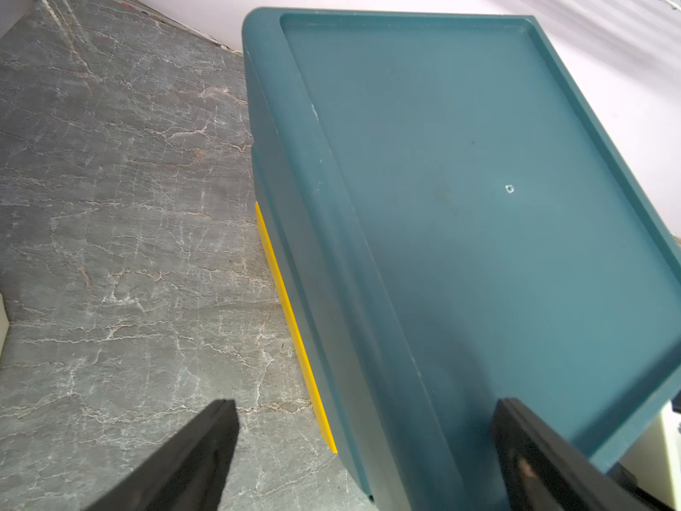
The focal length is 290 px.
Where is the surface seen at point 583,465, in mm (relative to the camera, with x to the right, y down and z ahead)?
(56, 45, 62)

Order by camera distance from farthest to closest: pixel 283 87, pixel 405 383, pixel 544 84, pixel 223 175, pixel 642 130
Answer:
pixel 642 130 → pixel 223 175 → pixel 544 84 → pixel 283 87 → pixel 405 383

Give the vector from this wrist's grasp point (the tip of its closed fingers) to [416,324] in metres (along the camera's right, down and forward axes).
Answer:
(0.020, -0.027, 0.002)

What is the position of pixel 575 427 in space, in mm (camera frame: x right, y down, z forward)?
(86, 59, 100)

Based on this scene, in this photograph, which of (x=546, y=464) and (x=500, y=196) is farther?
(x=500, y=196)

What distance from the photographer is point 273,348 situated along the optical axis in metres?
0.29

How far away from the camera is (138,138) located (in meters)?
0.33

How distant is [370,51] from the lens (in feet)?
0.43

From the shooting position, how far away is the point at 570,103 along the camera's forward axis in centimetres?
16.2

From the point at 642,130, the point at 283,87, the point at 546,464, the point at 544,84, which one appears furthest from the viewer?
the point at 642,130

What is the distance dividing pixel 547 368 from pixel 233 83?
429 mm

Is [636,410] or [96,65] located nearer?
[636,410]

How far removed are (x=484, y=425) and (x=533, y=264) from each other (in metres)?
0.07

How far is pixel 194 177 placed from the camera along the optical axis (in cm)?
32.9

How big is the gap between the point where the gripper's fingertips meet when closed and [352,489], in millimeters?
237

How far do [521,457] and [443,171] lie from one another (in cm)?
9.9

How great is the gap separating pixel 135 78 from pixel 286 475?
43.2 cm

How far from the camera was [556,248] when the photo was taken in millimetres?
126

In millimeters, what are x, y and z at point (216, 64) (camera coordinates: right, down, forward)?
(-159, -233, 382)

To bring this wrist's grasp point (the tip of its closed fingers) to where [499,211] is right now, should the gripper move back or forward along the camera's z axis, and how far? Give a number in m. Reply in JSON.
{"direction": "forward", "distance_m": 0.029}

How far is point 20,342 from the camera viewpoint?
25.4cm

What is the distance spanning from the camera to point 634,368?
0.12m

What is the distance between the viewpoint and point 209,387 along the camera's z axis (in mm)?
273

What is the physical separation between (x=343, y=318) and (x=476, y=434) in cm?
5.5

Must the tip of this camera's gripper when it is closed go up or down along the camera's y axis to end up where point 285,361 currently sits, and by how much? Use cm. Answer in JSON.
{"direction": "down", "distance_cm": 5.0}

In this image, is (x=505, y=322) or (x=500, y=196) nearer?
(x=505, y=322)

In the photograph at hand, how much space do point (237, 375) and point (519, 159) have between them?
0.917 ft
